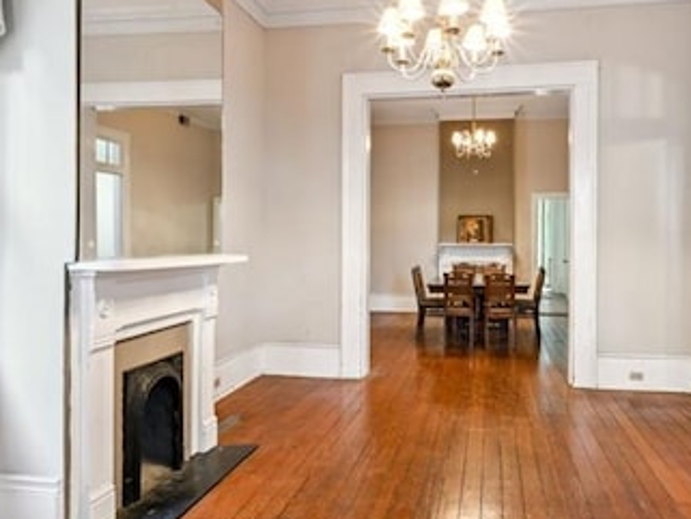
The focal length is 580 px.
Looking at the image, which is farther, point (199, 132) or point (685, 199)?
point (685, 199)

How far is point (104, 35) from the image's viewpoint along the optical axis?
8.57ft

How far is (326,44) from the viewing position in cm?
516

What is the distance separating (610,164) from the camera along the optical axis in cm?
455

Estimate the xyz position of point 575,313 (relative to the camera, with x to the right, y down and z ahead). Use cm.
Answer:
(196, 45, 475)

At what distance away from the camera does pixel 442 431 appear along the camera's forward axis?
3.79 metres

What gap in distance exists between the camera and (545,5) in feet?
15.0

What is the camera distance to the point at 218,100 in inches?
144

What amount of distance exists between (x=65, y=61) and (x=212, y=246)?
1.50 meters

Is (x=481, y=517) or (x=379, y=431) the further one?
(x=379, y=431)

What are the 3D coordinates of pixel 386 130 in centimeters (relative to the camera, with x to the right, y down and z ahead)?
(77, -232, 1014)

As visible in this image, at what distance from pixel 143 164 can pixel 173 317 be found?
2.60 ft

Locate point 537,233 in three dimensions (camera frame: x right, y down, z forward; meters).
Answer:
(3.40, -0.47, 9.87)

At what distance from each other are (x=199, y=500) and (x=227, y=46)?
3308 millimetres

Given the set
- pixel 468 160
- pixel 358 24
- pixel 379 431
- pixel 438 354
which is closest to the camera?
pixel 379 431

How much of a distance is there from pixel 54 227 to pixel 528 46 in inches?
152

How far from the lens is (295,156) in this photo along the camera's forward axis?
530 cm

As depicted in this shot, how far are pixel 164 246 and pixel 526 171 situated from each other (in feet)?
26.1

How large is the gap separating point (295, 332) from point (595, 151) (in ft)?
10.00

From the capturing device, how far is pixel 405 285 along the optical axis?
10.2 m

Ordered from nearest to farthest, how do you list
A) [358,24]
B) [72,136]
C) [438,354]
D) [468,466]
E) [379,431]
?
[72,136]
[468,466]
[379,431]
[358,24]
[438,354]

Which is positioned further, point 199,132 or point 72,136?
point 199,132

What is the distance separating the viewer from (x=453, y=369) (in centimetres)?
556
